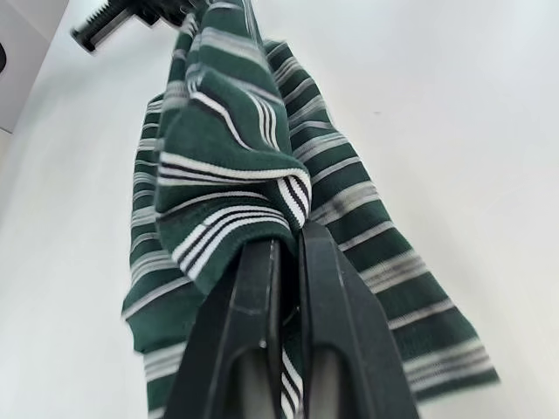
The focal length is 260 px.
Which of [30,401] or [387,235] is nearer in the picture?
[387,235]

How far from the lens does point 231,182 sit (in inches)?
3.38

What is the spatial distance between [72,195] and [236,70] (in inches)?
8.54

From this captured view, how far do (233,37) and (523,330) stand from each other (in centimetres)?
18.1

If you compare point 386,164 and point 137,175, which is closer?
point 386,164

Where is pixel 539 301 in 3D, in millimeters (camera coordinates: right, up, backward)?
(103, -32, -105)

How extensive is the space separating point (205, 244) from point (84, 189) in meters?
0.235

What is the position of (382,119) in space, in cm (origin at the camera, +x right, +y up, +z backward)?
(6.3, 6.5, -16.7)

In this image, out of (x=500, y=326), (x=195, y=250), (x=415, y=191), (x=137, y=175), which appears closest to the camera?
(x=195, y=250)

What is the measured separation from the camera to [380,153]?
0.153 meters

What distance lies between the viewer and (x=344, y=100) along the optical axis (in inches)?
7.19

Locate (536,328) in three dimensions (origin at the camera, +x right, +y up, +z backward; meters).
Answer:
(0.099, -0.041, -0.101)

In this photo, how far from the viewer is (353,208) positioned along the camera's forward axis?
0.126 m

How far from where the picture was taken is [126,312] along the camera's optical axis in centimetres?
14.3

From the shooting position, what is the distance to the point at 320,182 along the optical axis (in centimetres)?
13.4

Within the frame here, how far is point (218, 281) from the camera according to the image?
62 mm

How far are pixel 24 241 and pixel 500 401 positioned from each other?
34.6cm

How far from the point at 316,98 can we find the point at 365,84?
0.126 feet

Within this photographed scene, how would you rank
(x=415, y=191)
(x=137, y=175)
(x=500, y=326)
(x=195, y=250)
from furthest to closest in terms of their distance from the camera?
(x=137, y=175), (x=415, y=191), (x=500, y=326), (x=195, y=250)

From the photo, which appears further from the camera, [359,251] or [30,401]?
[30,401]

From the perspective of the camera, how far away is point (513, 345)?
10.0 centimetres

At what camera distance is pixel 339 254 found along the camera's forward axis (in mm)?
68
